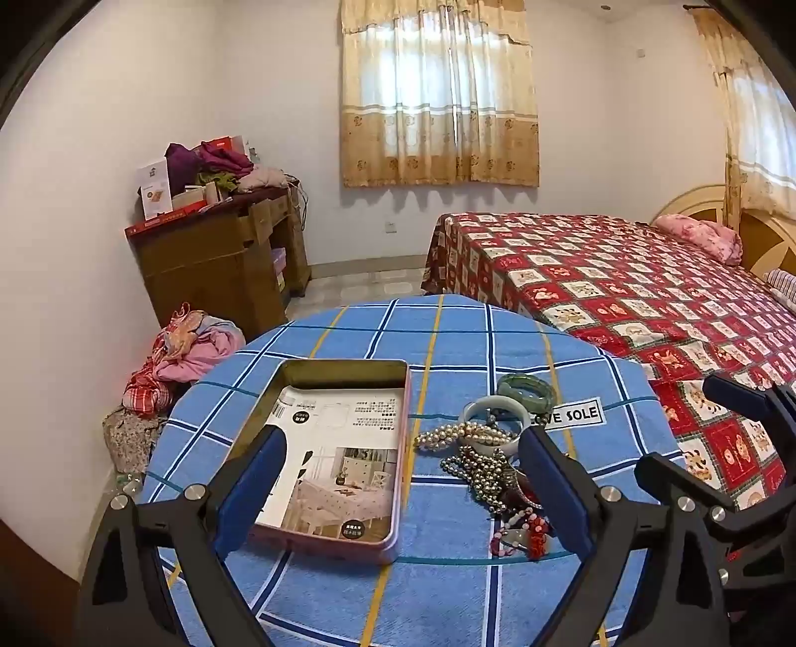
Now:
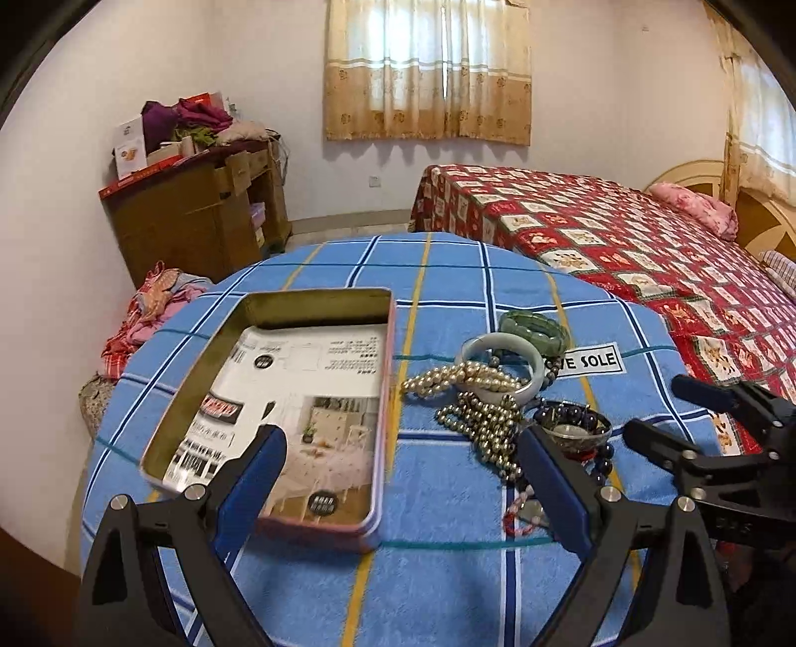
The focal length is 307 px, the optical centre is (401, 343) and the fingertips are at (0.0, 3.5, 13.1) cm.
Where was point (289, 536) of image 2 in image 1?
[325, 552]
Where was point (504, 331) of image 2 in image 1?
[500, 394]
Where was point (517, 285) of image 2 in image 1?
[515, 348]
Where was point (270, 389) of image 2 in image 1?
[307, 440]
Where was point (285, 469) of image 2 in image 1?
[322, 504]
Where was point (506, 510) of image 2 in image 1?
[493, 536]
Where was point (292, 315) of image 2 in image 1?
[323, 378]
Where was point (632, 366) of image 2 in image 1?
[612, 417]
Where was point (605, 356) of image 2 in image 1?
[588, 410]
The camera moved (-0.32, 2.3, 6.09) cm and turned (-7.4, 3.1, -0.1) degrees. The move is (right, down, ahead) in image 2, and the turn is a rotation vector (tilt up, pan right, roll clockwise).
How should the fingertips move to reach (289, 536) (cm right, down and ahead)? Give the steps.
Match in image 1: (325, 552)
Lens distortion: too large to triangulate
Depth ≈ 13.0 cm
Right of the camera ≈ -5.9 cm
Down from the camera ≈ 10.2 cm
Offset = (right, down, depth) - fingertips = (-5.9, 10.2, 13.0) - (0.0, 3.5, 13.1) = (-5.9, 6.7, -0.1) cm
Between the fingers? no
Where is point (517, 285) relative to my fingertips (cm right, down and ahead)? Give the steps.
Match in image 1: (515, 348)
Lens distortion: too large to triangulate
Depth ≈ 33.4 cm
Right of the camera ≈ 13.4 cm
Down from the camera ≈ -6.7 cm
Offset = (right, down, depth) - fingertips = (13.4, -6.7, 33.4) - (0.0, 3.5, 13.1) = (13.4, -10.2, 20.3) cm
Between the fingers? no
